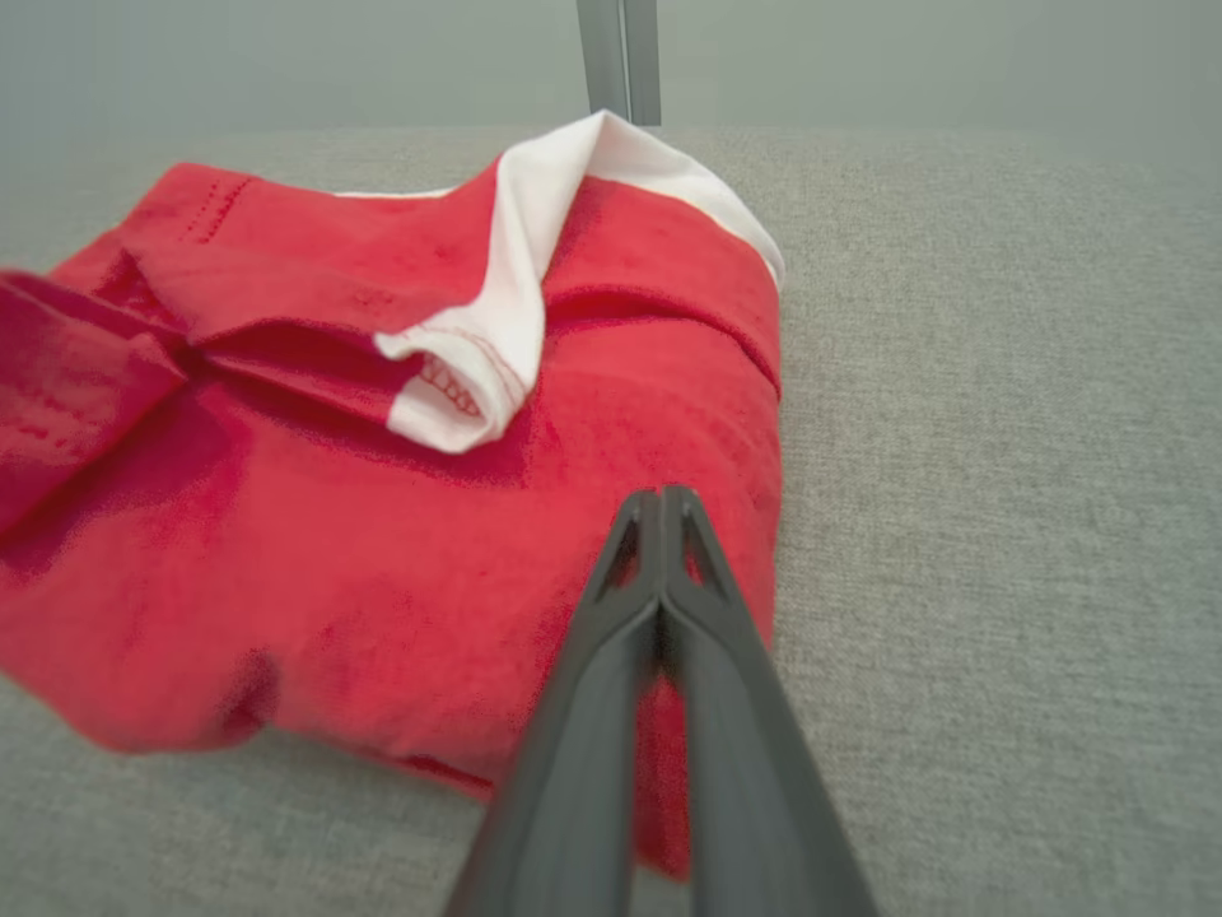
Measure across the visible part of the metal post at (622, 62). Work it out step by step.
True size ≈ 7.2 cm
Endpoints: (585, 64), (659, 62)
Size in the image = √((659 - 585)² + (64 - 62)²) = 74 px
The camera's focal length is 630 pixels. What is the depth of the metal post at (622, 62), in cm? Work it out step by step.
Distance = focal length × true size / size in the image = 630 × 7.2 / 74 = 61.3 cm
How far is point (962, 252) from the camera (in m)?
0.212
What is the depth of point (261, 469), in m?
0.110
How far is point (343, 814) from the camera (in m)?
0.110
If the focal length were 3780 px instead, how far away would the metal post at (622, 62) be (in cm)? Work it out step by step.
Distance = focal length × true size / size in the image = 3780 × 7.2 / 74 = 367.8 cm
